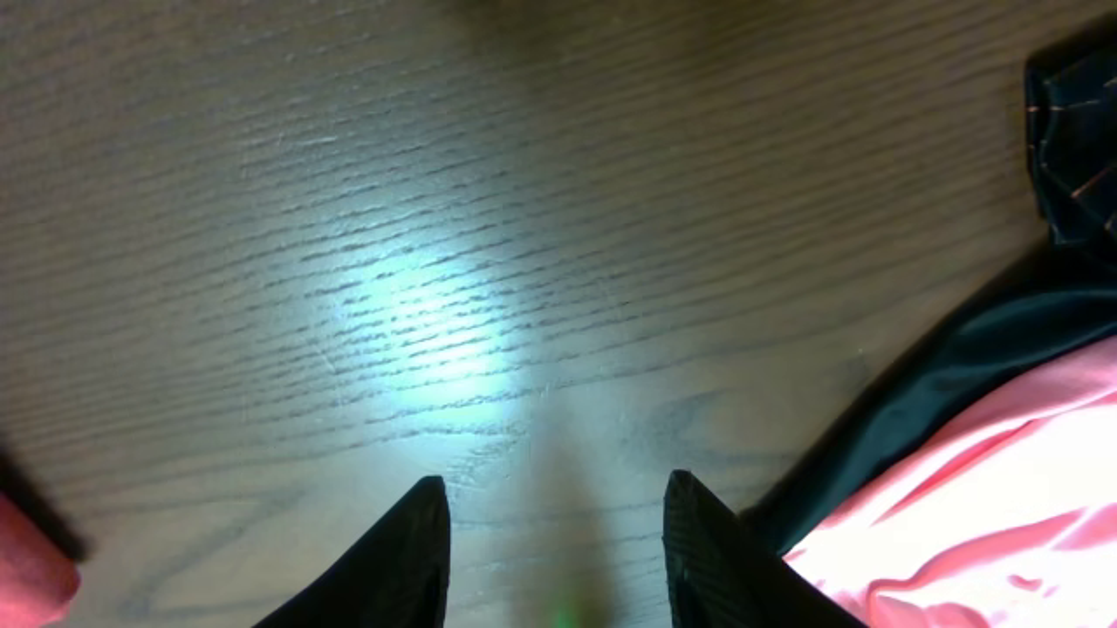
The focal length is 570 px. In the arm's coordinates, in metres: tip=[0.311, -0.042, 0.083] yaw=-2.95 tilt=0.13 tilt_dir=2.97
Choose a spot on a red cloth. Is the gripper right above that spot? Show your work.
Red cloth: pixel (41, 578)
Going straight down, the gripper lands at: (517, 282)
Offset right in the image ≈ -0.179 m
Offset up in the image ≈ -0.109 m
Image right, in the arm's axes = (cos(yaw), sin(yaw)) = (cos(-2.95), sin(-2.95)) = (-0.982, -0.190)
Image up, in the arm's axes = (-sin(yaw), cos(yaw)) = (0.190, -0.982)
Move = offset right * image right + offset up * image up = -0.179 * (-0.982, -0.190) + (-0.109) * (0.190, -0.982) = (0.155, 0.141) m
New position = tip + move = (0.311, -0.042) + (0.155, 0.141) = (0.466, 0.099) m
Distance to move = sqrt(0.155^2 + 0.141^2) = 0.210 m
Lined up (within 0.02 m)? 0.210 >= 0.02, so no
